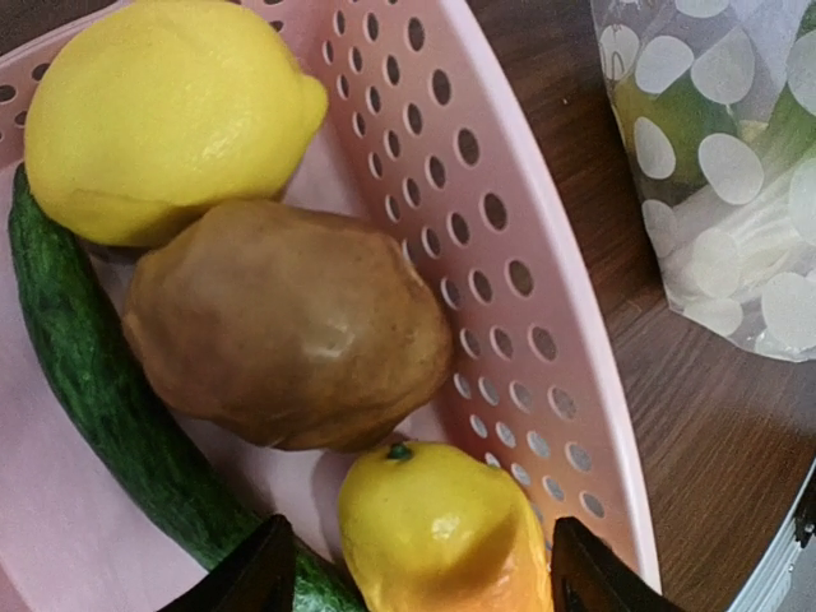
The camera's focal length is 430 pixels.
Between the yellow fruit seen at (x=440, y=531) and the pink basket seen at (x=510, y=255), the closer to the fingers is the yellow fruit.
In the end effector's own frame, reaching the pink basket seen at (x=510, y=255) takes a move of 0.018 m right, 0.062 m up and 0.023 m forward.
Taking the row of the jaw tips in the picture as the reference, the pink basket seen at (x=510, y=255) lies above it.
